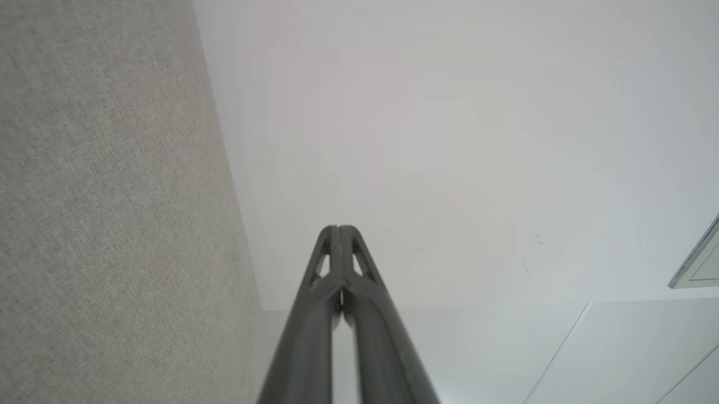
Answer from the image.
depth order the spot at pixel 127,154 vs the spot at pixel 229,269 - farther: The spot at pixel 229,269.
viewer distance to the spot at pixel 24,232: 13.2 centimetres.
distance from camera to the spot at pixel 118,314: 19.2 centimetres.
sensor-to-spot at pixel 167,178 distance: 24.5 centimetres.
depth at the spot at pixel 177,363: 25.9 centimetres.
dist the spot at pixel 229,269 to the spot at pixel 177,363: 13.3 centimetres.
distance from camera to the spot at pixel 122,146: 19.4 centimetres.
